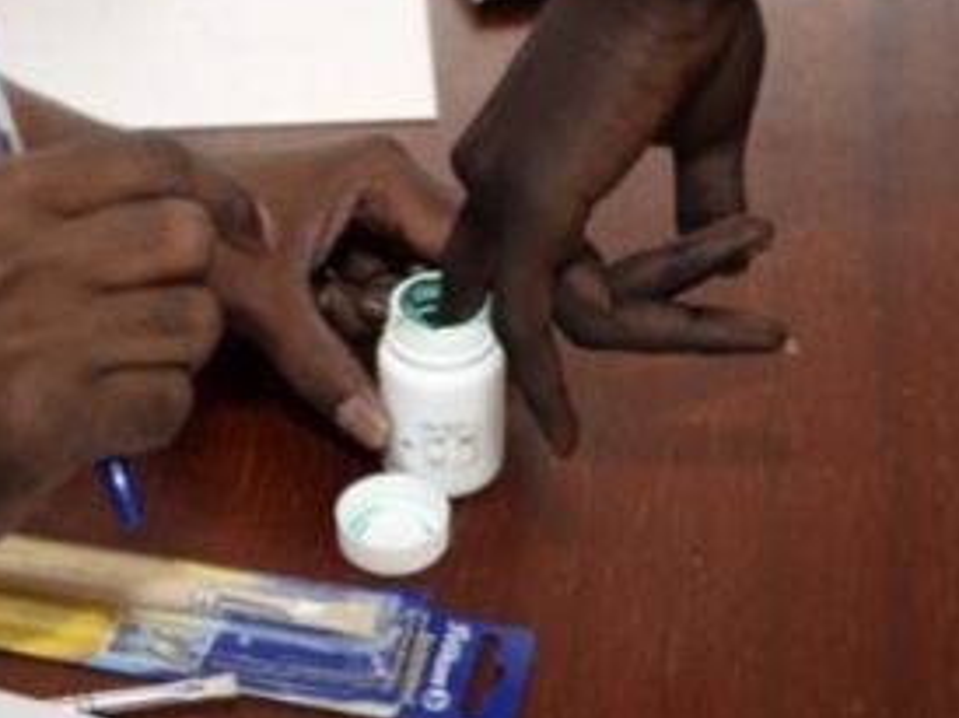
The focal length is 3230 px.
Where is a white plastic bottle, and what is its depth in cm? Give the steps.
Pixel: (442, 390)
Endpoints: (418, 274), (463, 492)
Size in the image = √((463 − 418)² + (492 − 274)²) = 223 px
Actual size ≈ 5.8 cm
Distance from the camera = focal length × actual size ÷ size in the image = 3230 × 5.8 ÷ 223 = 84.0 cm
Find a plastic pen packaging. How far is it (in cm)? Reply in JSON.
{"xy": [211, 628], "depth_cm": 82.3}
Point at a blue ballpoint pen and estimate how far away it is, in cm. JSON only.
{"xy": [1, 148], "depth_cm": 81.8}
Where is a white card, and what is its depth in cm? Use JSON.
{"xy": [173, 8], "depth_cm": 107.2}
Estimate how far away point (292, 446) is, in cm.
88.9
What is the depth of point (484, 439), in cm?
85.6
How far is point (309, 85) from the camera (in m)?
1.027
